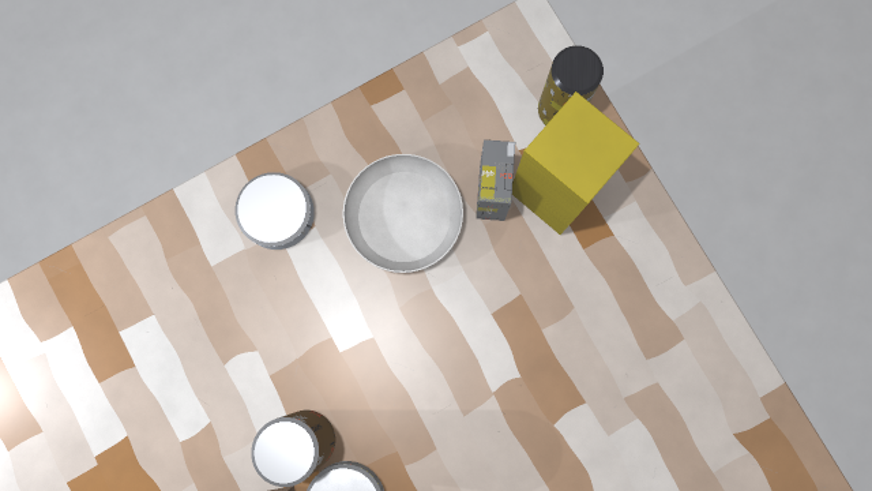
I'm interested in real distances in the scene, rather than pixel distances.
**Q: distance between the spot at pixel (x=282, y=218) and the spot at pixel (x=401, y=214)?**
135 mm

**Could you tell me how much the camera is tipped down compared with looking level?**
82°

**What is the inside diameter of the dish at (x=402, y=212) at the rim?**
132 mm

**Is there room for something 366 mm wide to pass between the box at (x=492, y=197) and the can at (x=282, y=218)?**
no

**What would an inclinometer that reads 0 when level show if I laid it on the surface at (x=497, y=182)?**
0°

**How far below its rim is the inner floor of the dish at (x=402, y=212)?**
25 mm

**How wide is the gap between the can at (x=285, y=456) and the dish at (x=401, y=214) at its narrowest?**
173 mm

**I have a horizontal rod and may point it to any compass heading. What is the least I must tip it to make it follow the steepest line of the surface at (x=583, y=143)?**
0°

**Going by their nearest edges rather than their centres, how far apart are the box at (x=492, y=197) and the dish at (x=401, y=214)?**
15 mm

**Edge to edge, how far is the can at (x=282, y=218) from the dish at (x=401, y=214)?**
36 mm

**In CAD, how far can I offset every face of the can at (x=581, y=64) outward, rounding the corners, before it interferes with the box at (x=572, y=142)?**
17 mm

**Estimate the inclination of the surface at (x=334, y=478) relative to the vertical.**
88°

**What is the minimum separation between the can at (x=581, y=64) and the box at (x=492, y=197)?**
64 mm

